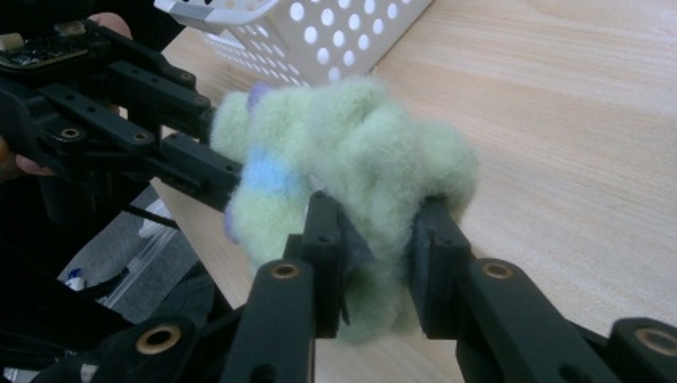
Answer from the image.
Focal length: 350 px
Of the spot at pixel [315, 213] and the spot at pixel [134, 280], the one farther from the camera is the spot at pixel [134, 280].
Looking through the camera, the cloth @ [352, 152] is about 3 inches away.
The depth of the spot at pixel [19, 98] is 5 inches.
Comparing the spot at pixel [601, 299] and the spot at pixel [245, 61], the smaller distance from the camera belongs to the spot at pixel [601, 299].
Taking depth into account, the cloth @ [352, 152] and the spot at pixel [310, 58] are 6 inches apart.
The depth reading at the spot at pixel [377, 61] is 10 inches.
